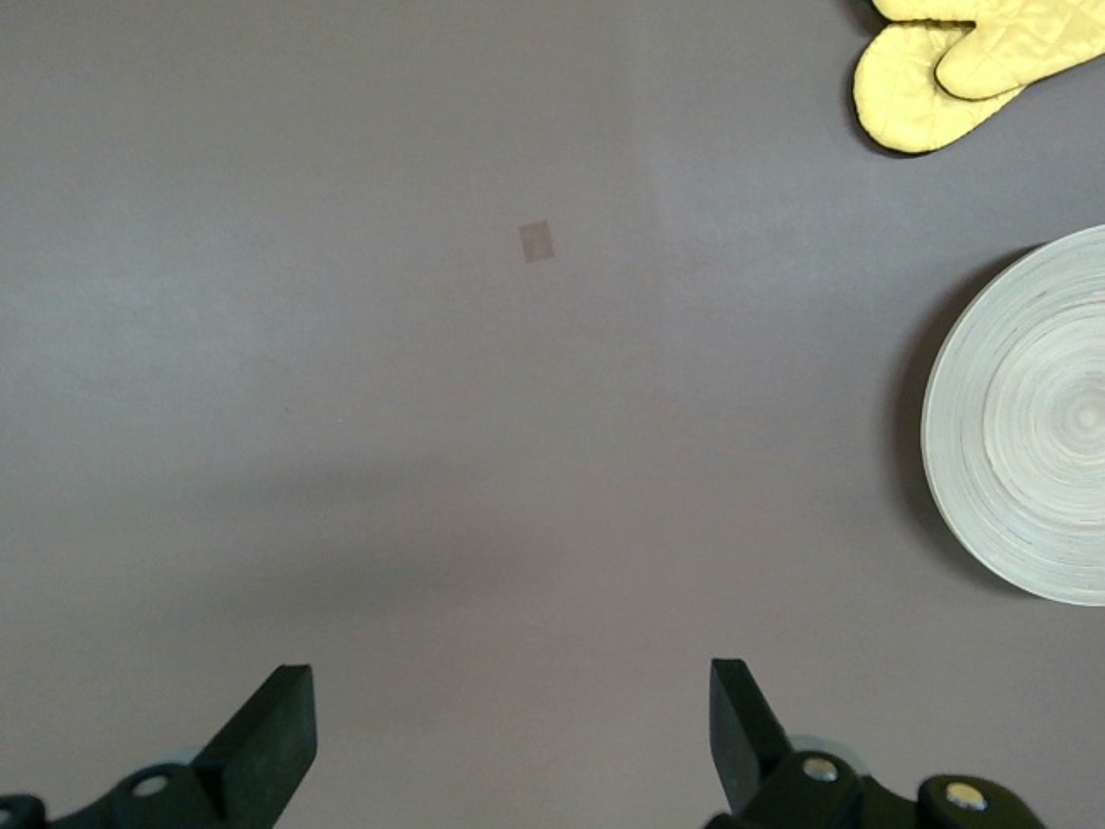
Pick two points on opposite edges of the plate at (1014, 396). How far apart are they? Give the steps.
Real size ≈ 24.8 cm
Edge pixels: (1013, 266), (1013, 582)
Size in the image = 582 − 266 = 316 px
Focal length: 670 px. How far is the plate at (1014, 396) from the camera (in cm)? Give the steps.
Depth = focal length × real size ÷ size in the image = 670 × 24.8 ÷ 316 = 52.6 cm
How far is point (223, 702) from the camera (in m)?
0.597
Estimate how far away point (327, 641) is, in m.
0.587
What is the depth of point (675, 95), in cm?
52.5
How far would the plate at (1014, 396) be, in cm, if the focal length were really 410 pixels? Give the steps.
Depth = focal length × real size ÷ size in the image = 410 × 24.8 ÷ 316 = 32.2 cm
